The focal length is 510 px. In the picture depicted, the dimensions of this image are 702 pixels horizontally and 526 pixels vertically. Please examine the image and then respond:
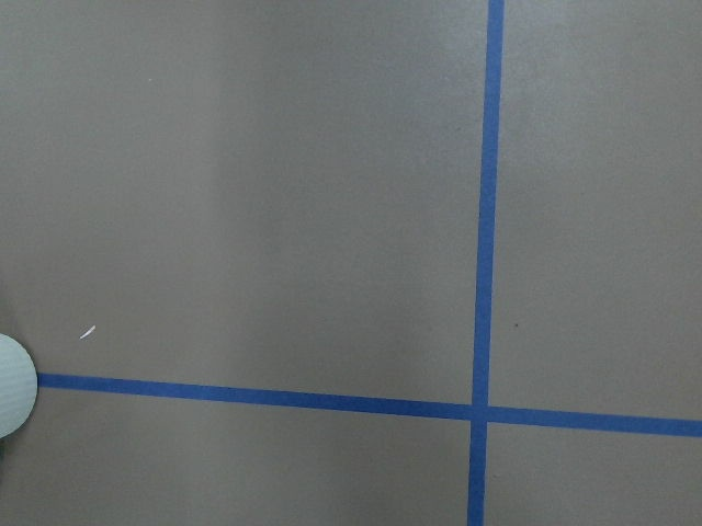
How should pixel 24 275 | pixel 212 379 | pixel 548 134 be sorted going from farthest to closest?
pixel 24 275 → pixel 212 379 → pixel 548 134

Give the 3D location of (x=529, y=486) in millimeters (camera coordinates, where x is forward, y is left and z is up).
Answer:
(316, -110, -140)

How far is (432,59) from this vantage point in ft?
1.113

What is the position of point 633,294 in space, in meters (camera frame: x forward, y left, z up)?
(0.314, -0.174, -0.020)

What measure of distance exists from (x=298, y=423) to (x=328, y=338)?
0.060 meters

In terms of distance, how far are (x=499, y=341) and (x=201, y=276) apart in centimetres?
20.5

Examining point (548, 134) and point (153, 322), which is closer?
point (548, 134)

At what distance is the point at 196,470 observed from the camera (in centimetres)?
34.5

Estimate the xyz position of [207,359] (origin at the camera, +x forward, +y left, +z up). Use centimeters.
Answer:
(34.8, 9.9, -6.8)

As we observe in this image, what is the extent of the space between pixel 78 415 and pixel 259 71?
0.275 m

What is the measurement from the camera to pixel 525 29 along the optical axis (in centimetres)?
33.2

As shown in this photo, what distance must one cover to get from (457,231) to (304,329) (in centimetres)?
12.1

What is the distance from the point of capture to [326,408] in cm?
33.6

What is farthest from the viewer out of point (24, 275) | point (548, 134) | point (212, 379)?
point (24, 275)

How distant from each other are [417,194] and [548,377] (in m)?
0.143

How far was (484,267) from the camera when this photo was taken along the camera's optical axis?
1.073ft

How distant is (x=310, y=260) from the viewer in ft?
1.124

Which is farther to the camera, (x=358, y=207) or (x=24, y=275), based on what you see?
(x=24, y=275)

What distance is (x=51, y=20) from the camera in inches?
14.95

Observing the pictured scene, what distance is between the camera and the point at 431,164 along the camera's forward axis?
0.335 m

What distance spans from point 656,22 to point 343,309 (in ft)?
0.893

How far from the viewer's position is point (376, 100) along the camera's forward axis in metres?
0.343
